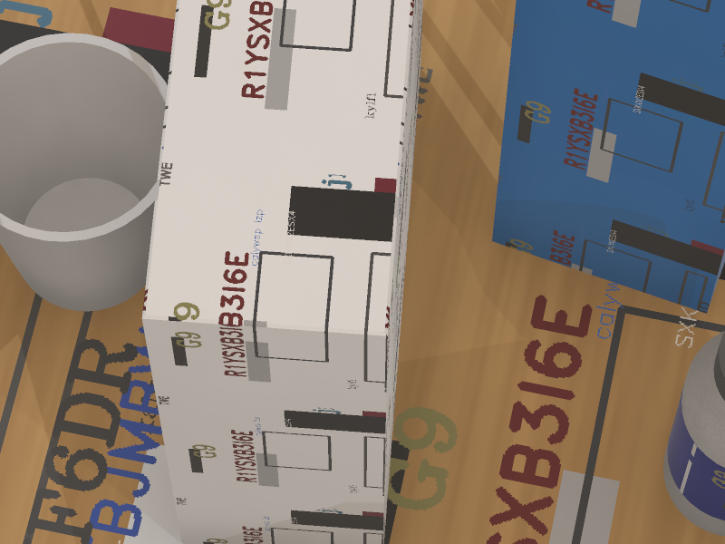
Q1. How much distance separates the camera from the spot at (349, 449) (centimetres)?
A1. about 86.5 centimetres

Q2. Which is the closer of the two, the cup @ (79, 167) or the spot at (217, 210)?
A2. the spot at (217, 210)

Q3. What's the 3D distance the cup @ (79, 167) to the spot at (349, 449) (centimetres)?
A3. about 17.7 centimetres

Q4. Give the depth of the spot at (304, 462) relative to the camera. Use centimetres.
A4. about 87.9 centimetres

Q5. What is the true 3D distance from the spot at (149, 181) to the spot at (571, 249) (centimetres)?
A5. about 13.4 centimetres

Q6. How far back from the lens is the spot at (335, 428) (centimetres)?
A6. about 85.0 centimetres

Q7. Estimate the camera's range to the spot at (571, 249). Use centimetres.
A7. about 98.1 centimetres

